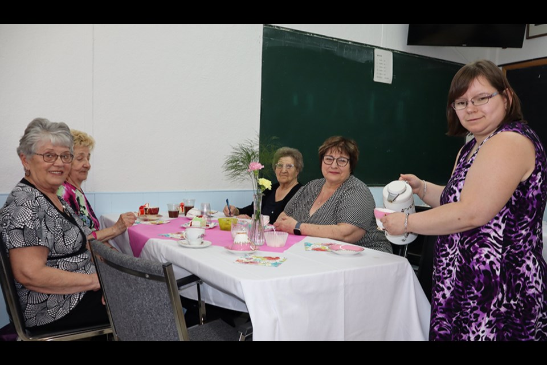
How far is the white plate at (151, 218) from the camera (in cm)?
282.6
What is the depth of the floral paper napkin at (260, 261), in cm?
169.4
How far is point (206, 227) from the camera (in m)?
2.56
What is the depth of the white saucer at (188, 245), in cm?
196.1
